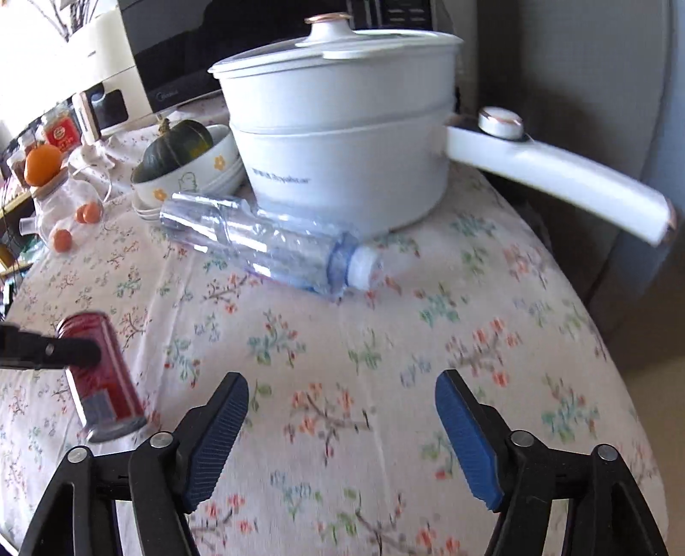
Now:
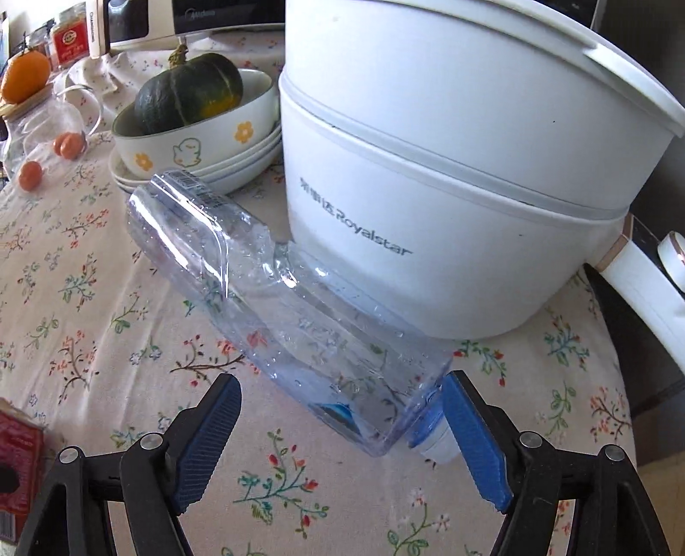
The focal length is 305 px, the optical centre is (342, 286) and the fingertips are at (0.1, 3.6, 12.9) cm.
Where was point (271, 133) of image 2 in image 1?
[236, 160]
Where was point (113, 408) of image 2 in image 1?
[163, 334]
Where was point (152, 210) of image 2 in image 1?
[176, 212]
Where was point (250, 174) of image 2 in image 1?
[231, 188]
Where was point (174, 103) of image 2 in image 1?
[170, 154]
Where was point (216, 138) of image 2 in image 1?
[203, 169]
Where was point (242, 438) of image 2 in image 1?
[248, 320]
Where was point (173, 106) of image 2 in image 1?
[170, 156]
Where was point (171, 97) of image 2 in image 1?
[168, 151]
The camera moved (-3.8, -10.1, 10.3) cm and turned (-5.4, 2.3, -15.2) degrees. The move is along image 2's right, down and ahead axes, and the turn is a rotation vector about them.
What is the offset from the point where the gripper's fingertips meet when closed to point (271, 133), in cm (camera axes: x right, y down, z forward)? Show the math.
Match in image 1: (236, 160)
Lens distortion: too large to triangulate
Depth by eye ≈ 24.6 cm
Right of the camera ≈ -6.5 cm
Down from the camera ≈ -13.8 cm
From the fingertips = (right, down, depth) - fingertips = (-6.5, -13.8, 24.6) - (0.1, 3.6, 12.9) = (-6.6, -17.4, 11.7) cm
Between the fingers? no
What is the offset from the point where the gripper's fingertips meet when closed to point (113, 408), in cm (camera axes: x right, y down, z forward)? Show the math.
Match in image 1: (163, 334)
Lens distortion: too large to triangulate
Depth by eye ≈ 14.1 cm
Right of the camera ≈ -14.5 cm
Down from the camera ≈ 7.8 cm
From the fingertips = (right, down, depth) - fingertips = (-14.5, 7.8, 14.1) - (0.1, 3.6, 12.9) = (-14.6, 4.2, 1.2) cm
Between the fingers? no
